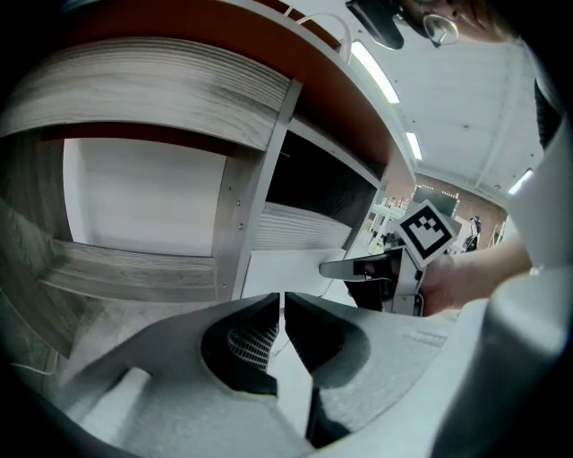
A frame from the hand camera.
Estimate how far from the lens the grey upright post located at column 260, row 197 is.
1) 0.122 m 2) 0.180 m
1
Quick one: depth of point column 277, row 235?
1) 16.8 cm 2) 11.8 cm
1
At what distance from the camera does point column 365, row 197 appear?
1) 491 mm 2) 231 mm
2
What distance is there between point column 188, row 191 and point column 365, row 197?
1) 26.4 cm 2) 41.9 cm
2
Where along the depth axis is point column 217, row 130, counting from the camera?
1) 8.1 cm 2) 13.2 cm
1
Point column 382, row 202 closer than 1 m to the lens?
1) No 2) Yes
1
